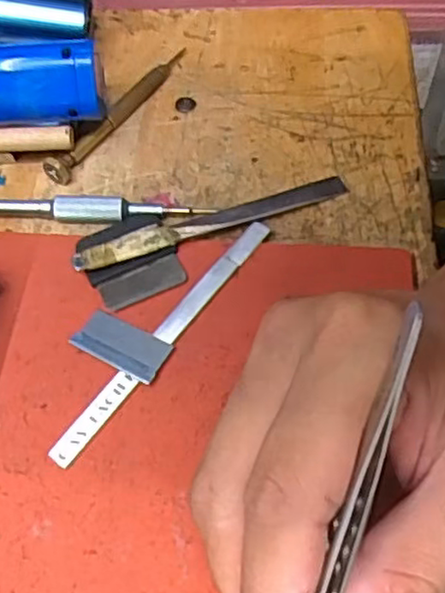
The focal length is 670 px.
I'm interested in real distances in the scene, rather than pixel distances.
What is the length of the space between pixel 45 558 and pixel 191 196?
0.531ft

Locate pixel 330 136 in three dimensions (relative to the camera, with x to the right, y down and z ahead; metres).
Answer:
(0.052, -0.078, 0.321)

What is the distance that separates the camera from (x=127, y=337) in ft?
0.847

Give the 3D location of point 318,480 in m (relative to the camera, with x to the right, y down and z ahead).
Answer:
(0.021, 0.041, 0.152)

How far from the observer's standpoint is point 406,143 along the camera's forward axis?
0.315 m

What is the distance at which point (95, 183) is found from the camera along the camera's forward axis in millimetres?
310

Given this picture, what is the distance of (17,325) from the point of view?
26.4 centimetres

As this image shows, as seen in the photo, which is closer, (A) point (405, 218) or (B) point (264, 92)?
(A) point (405, 218)

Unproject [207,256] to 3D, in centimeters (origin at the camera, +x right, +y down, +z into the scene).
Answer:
(-0.7, -1.7, 28.1)

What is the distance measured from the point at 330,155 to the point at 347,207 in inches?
1.26

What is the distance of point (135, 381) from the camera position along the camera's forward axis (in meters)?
0.249

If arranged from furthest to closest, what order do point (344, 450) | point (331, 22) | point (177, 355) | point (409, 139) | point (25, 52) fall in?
point (331, 22) → point (409, 139) → point (25, 52) → point (177, 355) → point (344, 450)

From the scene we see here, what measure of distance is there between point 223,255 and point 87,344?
0.223ft

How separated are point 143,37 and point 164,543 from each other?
0.268 m

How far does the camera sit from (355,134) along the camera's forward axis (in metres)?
0.320

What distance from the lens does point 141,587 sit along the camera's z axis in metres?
0.215

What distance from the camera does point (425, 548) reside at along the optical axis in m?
0.167

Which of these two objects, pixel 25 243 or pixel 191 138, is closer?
pixel 25 243

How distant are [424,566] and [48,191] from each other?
223 mm

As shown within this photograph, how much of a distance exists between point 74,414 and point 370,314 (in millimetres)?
128

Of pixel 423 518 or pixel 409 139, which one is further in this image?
pixel 409 139

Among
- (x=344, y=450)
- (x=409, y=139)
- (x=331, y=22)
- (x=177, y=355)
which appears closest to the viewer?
(x=344, y=450)

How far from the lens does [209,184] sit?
0.307m
